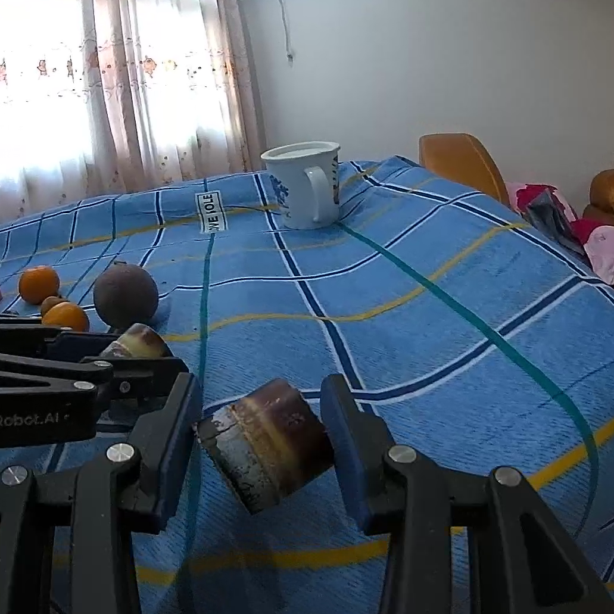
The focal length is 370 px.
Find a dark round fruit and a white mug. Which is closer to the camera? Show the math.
Dark round fruit: pixel (126, 290), depth ≈ 23.9 cm
White mug: pixel (305, 175), depth ≈ 40.4 cm
Comparison: 23.9 < 40.4
Closer: dark round fruit
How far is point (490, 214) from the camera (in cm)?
23.4
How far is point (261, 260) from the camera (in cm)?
34.8
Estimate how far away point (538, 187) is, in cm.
136.0
